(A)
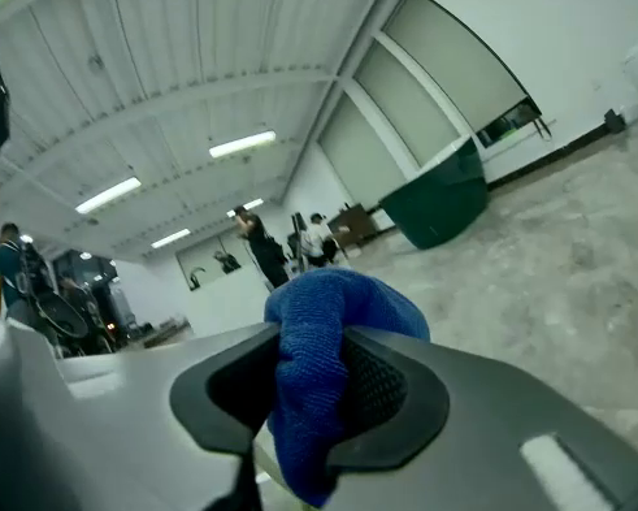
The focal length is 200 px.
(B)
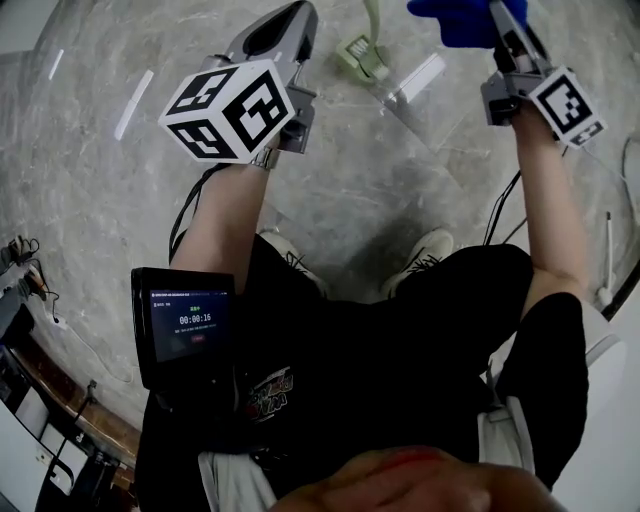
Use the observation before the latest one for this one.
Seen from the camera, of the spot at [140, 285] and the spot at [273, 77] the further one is the spot at [140, 285].
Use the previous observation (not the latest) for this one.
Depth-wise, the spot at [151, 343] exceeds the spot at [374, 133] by 111 centimetres.
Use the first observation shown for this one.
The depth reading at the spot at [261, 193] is 526 centimetres.
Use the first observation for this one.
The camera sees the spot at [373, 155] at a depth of 300 centimetres.
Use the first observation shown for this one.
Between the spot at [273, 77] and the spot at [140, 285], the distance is 630 centimetres.
